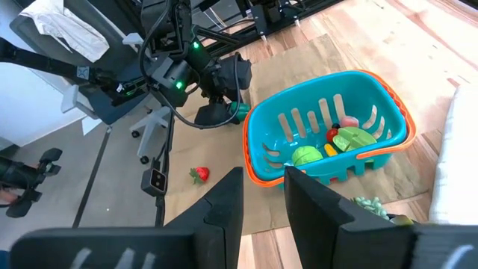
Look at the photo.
The remaining forward travel before the fingers are even with the basket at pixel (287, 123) is 355mm.
The along-axis distance from the fingertips to the red strawberry works out to 348mm.
For the fingers to line up with the red strawberry, the hand should shift 103mm left.
